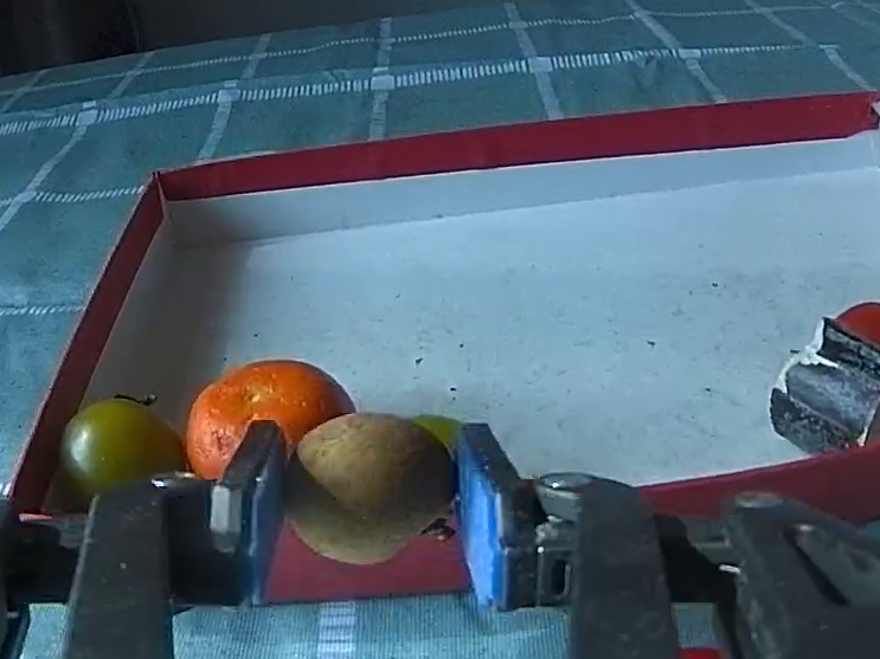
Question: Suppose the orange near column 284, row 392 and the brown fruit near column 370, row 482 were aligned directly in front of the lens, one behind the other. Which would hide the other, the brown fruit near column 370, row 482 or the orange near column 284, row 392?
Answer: the brown fruit

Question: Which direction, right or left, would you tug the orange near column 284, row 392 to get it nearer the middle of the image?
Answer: right

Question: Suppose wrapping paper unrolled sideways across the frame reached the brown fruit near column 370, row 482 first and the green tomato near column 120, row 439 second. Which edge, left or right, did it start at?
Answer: right

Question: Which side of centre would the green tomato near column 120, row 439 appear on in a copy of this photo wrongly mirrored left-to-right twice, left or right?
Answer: left

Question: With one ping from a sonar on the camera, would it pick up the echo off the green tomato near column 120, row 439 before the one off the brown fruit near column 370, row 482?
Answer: no

